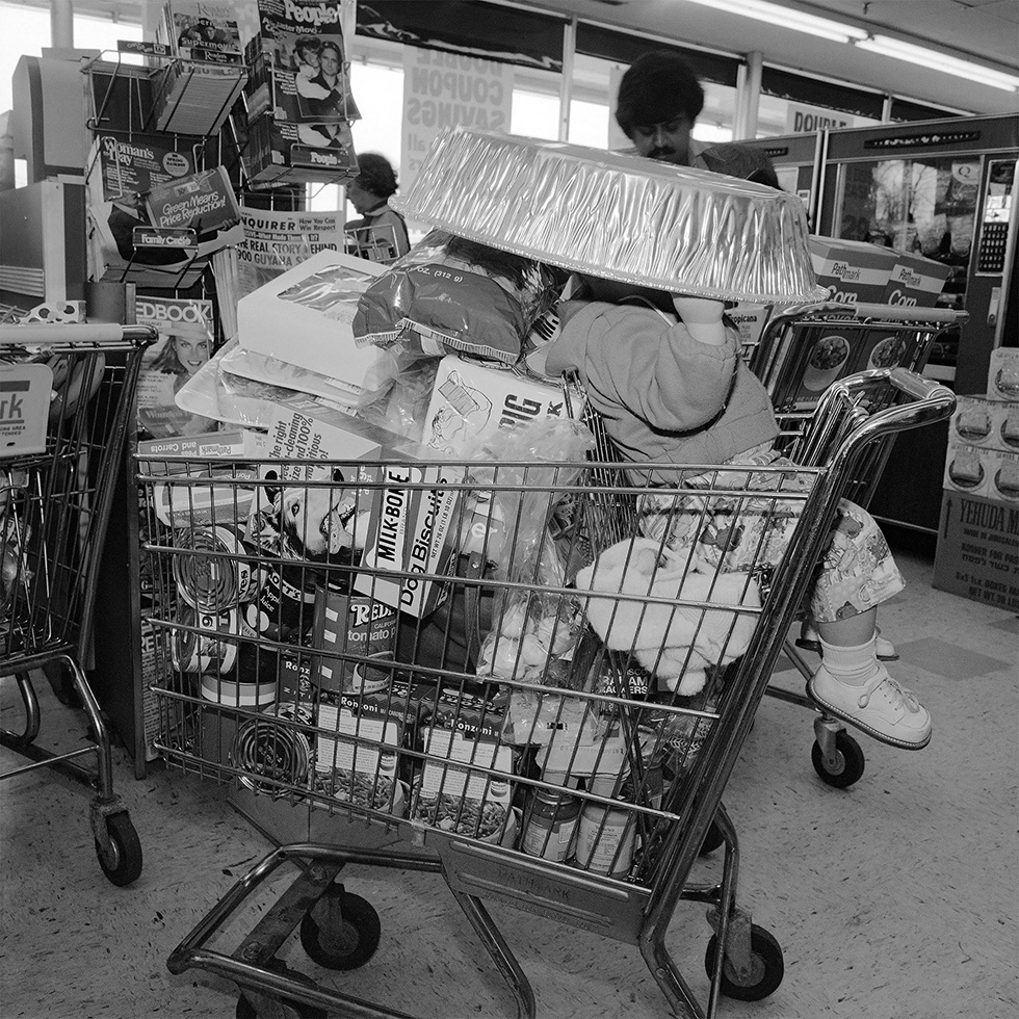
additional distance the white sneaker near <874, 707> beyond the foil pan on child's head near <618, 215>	0.29 m.
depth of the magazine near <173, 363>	2.34 m.
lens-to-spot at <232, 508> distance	1.80 m.
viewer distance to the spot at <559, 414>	1.71 m.
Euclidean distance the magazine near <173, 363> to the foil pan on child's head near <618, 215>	1.06 m.
